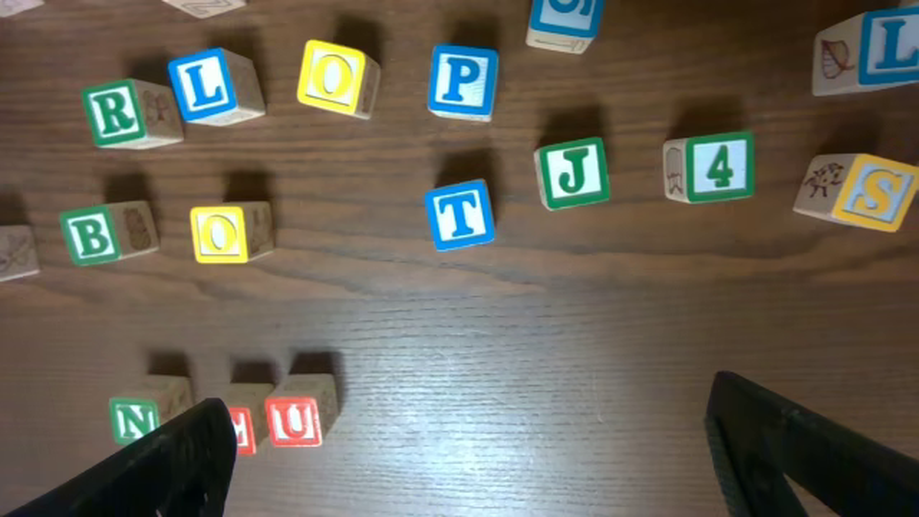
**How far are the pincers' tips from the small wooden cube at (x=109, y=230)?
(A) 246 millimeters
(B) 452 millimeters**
(A) 246 millimeters

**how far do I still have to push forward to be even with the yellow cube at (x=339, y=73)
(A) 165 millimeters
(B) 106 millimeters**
(A) 165 millimeters

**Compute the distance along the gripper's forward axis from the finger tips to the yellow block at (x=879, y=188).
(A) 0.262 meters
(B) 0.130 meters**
(B) 0.130 meters

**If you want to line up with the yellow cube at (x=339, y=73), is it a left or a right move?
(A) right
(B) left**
(B) left

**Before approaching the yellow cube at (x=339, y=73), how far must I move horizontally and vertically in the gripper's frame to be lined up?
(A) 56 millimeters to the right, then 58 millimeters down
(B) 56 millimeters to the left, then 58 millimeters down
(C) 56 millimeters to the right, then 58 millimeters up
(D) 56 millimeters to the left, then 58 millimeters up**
(D) 56 millimeters to the left, then 58 millimeters up

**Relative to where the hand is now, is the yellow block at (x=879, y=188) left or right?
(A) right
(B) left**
(A) right

